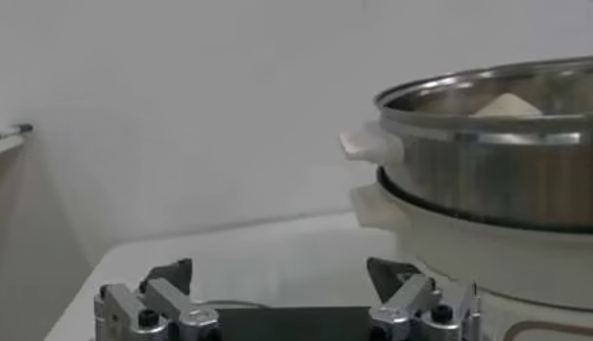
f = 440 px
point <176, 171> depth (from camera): 70 cm
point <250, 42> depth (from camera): 66 cm
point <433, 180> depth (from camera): 33 cm
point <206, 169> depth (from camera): 70 cm
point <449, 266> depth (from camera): 34 cm
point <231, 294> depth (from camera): 53 cm
